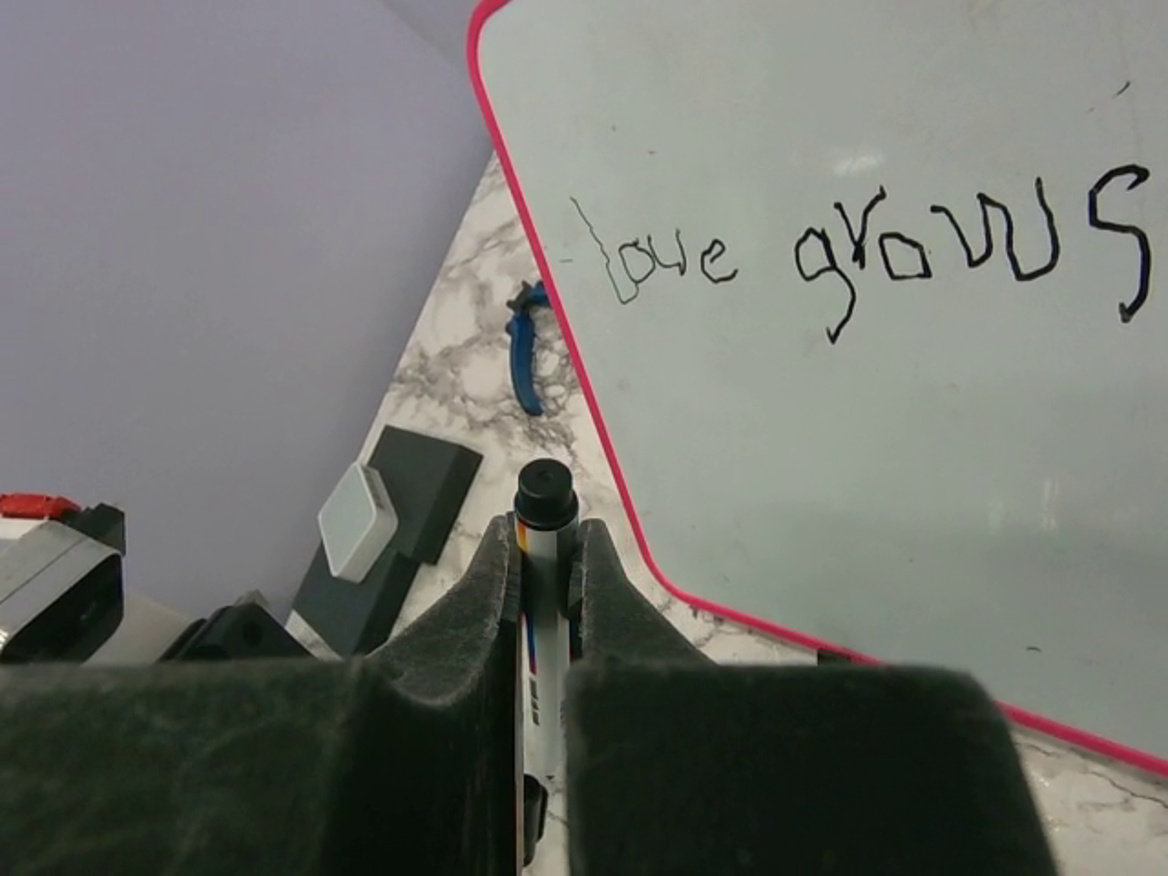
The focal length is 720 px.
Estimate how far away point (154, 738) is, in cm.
3.2
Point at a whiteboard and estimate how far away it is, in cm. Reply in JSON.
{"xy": [882, 424], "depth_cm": 22.3}
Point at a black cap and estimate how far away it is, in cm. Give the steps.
Position in the image: (544, 500)
Opposite edges: (546, 458), (546, 528)
Span in pixels = 528 − 458 = 70 px
Physical span ≈ 1.1 cm
Depth = focal length × physical span / span in pixels = 720 × 1.1 / 70 = 11.3 cm
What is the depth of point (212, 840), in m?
0.030
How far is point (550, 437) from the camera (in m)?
0.541
